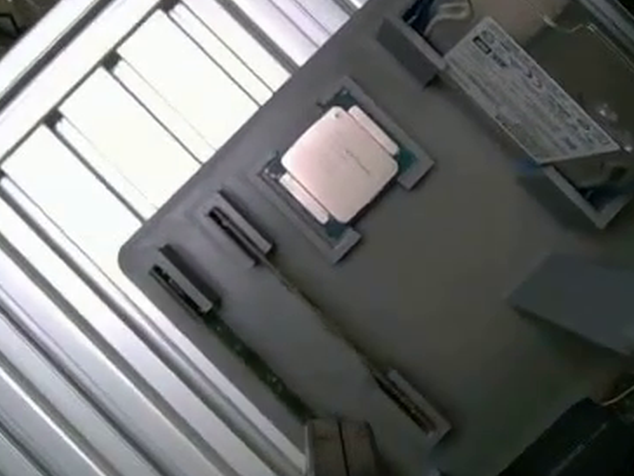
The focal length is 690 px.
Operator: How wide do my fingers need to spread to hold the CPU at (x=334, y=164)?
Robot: 50 millimetres.
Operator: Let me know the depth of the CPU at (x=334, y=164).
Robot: 307 millimetres.
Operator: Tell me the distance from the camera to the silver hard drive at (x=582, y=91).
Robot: 213 millimetres.
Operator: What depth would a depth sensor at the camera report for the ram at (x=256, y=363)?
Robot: 312 millimetres.
